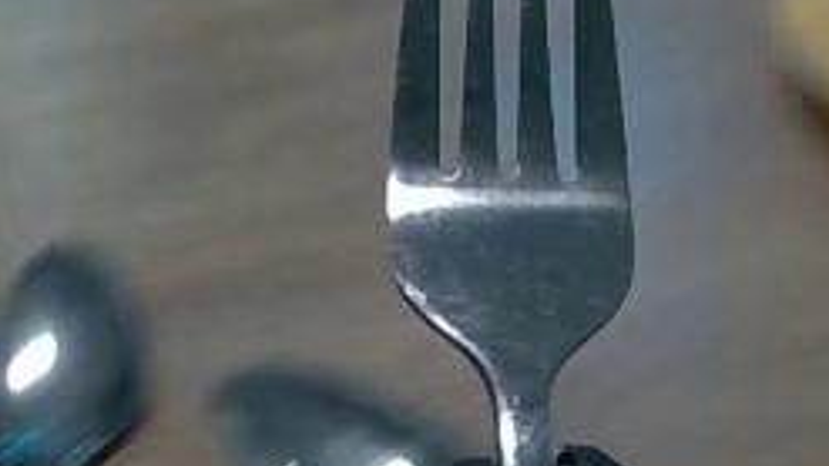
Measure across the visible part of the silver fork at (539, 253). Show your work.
Physical size ≈ 2.2 cm
Edge pixels: (391, 253), (629, 253)
Size in the image = 629 - 391 = 238 px
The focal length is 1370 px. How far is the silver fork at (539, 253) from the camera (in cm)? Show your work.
Depth = focal length * physical size / size in the image = 1370 * 2.2 / 238 = 12.7 cm
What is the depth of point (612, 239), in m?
0.12
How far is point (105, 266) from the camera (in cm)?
33.5
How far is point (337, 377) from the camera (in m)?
0.27
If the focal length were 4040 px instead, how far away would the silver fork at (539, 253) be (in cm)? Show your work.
Depth = focal length * physical size / size in the image = 4040 * 2.2 / 238 = 37.3 cm
